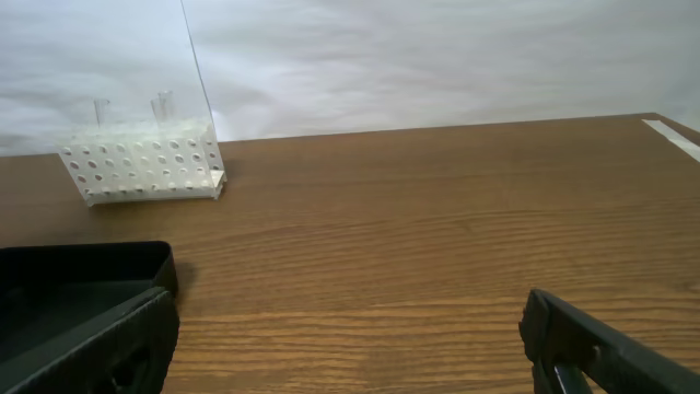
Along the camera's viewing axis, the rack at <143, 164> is 44.9 centimeters out.
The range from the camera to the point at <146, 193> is 47.2 centimeters.
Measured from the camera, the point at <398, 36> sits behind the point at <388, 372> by 29.0 centimeters.
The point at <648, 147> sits 52.9 centimeters from the camera.
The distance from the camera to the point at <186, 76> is 57.1 centimeters.
